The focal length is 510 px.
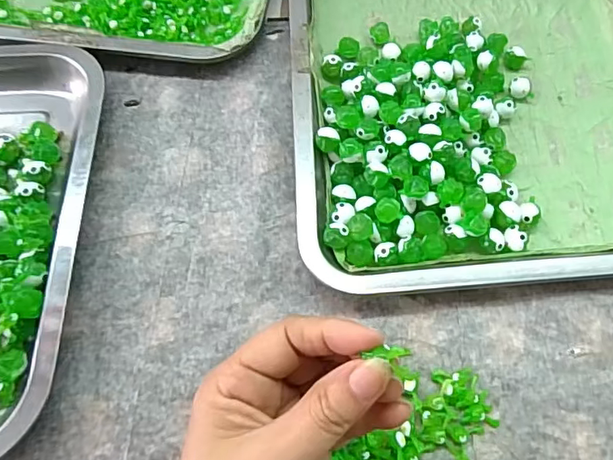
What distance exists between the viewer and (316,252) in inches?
11.68

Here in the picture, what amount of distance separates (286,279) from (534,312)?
148 mm

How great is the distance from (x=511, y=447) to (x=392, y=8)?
1.020 ft

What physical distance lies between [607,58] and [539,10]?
2.58 inches

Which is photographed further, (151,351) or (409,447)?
(151,351)

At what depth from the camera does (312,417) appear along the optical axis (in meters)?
0.19

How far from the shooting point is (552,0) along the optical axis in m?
0.37

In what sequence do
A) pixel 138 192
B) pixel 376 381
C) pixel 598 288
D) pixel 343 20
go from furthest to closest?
1. pixel 343 20
2. pixel 138 192
3. pixel 598 288
4. pixel 376 381

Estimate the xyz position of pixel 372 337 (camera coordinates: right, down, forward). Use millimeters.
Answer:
(26, 40, 196)

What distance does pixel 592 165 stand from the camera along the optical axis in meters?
0.32

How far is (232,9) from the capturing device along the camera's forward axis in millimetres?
384

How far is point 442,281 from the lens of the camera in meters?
0.28

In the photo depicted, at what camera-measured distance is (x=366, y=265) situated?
301mm

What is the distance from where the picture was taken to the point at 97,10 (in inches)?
14.92

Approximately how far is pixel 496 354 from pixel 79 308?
0.24 metres

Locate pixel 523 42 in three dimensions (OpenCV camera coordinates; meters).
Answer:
(0.167, -0.143, 0.360)

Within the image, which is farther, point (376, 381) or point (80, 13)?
point (80, 13)

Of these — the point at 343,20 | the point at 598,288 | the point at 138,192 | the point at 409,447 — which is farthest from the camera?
the point at 343,20

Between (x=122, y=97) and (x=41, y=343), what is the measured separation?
17.2 cm

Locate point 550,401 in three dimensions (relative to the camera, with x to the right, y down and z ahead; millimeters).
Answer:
(133, 92, 275)

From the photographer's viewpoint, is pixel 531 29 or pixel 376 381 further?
pixel 531 29

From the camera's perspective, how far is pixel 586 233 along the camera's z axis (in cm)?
30.3

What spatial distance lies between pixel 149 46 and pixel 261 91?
0.278ft
